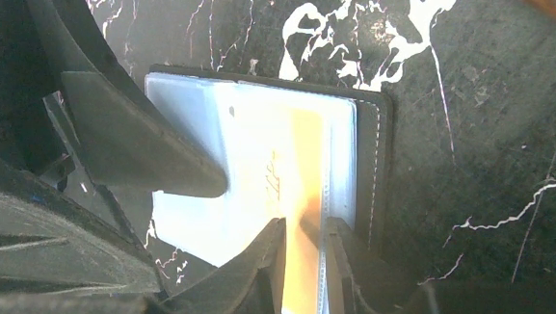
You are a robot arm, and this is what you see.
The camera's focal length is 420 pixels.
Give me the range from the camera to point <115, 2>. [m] I'd estimate 0.273 metres.
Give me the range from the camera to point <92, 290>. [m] I'd estimate 0.155 metres.
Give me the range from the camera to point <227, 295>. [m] I'd estimate 0.078 metres.
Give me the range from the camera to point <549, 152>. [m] I'd estimate 0.100 metres.
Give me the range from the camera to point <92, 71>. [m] I'd estimate 0.191 metres.
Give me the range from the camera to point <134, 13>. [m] I'd estimate 0.256 metres.
